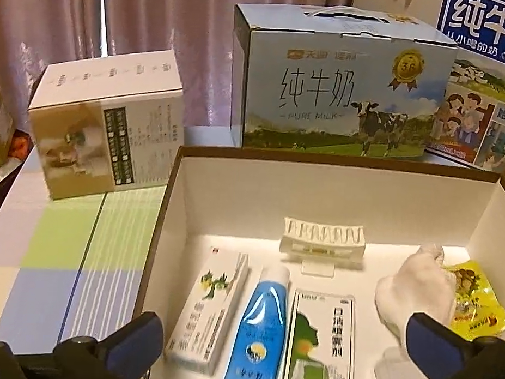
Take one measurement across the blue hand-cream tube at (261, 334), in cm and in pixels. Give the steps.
Actual size ≈ 4.2 cm
Edge pixels: (238, 328), (284, 341)
Apparent size = √((284 - 238)² + (341 - 328)²) = 48 px
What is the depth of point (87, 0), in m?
1.081
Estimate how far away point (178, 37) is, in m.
1.279
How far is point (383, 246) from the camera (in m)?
0.463
